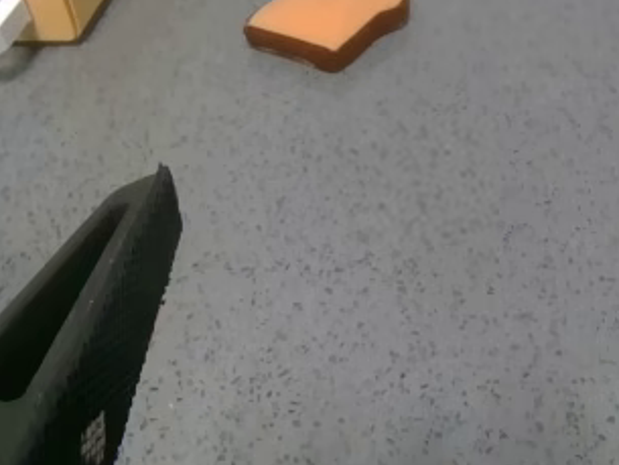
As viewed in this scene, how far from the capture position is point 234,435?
0.278 m

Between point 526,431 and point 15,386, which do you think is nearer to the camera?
point 15,386

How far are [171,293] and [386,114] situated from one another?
0.184 m

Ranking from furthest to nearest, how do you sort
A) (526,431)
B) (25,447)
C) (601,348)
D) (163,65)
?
(163,65) → (601,348) → (526,431) → (25,447)

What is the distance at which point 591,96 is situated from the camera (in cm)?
42.6

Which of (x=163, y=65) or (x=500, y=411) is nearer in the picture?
(x=500, y=411)

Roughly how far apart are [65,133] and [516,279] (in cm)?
29.6

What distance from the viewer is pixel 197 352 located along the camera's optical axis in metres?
0.308

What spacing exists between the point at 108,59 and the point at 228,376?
29.7cm

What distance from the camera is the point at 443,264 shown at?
33.3 cm

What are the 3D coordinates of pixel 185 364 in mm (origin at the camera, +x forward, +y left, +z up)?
(304, 55, -60)

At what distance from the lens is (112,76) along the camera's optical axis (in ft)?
1.575

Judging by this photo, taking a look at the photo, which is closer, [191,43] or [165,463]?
[165,463]

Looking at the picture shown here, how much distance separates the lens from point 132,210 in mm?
109

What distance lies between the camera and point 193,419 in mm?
285

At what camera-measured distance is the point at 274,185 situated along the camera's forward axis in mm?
386

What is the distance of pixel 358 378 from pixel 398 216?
4.12 inches

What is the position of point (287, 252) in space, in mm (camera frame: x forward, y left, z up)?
(347, 11, -11)

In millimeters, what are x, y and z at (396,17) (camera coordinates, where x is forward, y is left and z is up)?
(492, -66, 162)

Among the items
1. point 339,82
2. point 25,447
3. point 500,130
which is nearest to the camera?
point 25,447

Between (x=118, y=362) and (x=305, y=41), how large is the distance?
15.58 inches

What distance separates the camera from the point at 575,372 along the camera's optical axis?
0.283 meters

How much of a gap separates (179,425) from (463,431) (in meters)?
0.119
